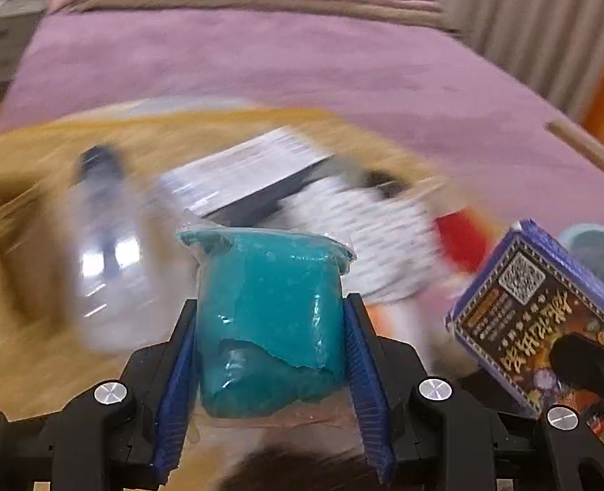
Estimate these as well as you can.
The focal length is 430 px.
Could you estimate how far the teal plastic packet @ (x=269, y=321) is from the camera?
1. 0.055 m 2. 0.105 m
2.
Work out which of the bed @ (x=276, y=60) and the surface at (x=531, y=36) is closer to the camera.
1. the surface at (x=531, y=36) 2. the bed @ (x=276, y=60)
2.
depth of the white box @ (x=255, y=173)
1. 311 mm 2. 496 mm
1.
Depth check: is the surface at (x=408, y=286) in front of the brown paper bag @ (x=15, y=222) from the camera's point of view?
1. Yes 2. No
2.
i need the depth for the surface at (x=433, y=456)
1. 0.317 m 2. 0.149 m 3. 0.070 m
3.
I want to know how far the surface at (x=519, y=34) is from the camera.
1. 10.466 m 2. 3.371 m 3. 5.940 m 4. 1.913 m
4.
